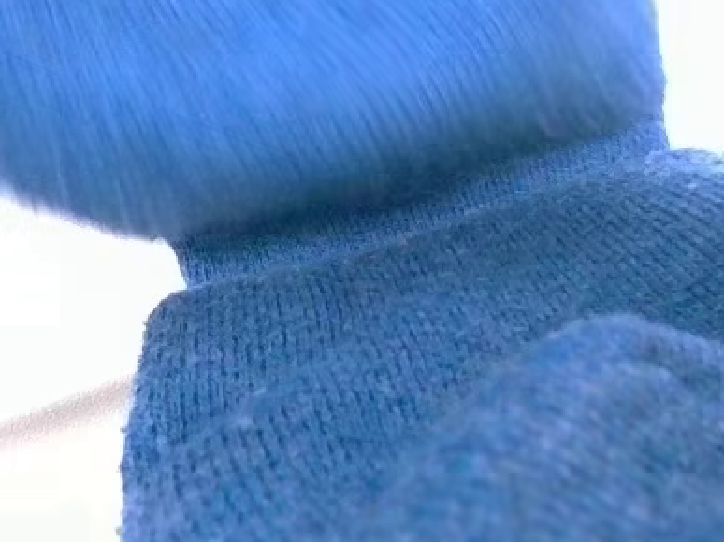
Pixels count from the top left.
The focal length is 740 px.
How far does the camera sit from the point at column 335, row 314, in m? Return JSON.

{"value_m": 0.078}

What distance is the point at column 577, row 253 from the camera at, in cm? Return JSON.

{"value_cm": 7.9}

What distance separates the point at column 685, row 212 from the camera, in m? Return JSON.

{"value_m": 0.078}

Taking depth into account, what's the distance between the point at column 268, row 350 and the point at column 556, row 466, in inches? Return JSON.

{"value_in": 1.2}

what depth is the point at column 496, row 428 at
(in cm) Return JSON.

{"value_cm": 6.9}

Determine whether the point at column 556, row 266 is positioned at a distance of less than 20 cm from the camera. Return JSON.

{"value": true}

